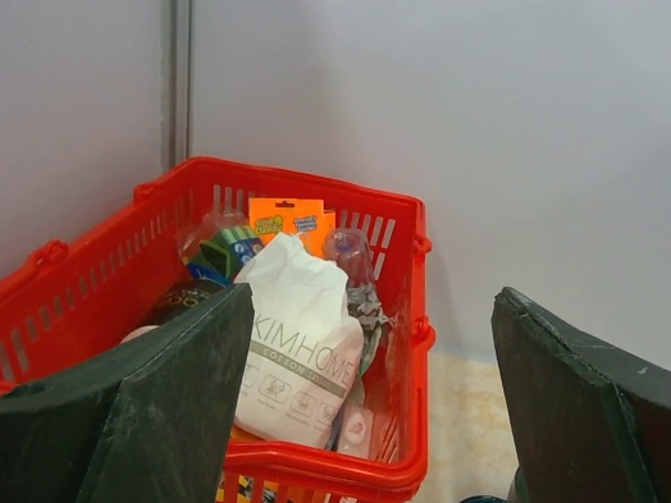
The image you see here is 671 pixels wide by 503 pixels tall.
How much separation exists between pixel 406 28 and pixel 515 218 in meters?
0.284

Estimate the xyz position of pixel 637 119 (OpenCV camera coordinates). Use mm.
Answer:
(367, -160, 578)

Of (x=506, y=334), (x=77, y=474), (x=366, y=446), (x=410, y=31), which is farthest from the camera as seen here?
(x=410, y=31)

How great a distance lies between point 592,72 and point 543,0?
0.102 metres

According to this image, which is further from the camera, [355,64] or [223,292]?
[355,64]

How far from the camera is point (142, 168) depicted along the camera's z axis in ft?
2.115

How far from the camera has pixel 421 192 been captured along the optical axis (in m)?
0.673

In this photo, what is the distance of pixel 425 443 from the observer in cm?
29.4

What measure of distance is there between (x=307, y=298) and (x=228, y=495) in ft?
0.534

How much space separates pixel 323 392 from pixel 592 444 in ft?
1.163

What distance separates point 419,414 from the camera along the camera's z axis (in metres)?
0.311

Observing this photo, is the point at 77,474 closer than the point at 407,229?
Yes

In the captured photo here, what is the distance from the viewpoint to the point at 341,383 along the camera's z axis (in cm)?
43.6

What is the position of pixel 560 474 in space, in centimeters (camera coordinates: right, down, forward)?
(4.2, 4.2, 9.3)

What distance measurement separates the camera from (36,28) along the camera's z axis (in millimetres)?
427

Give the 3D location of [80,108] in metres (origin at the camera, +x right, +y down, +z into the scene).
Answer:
(-0.253, -0.143, 0.505)

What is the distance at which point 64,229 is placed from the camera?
0.526 m

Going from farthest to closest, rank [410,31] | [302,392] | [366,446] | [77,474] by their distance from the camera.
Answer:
1. [410,31]
2. [366,446]
3. [302,392]
4. [77,474]

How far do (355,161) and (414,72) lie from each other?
0.457ft

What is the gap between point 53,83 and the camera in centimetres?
46.3

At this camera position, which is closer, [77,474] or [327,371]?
[77,474]

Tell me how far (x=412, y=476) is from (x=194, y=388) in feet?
0.674

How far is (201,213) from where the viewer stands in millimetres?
674
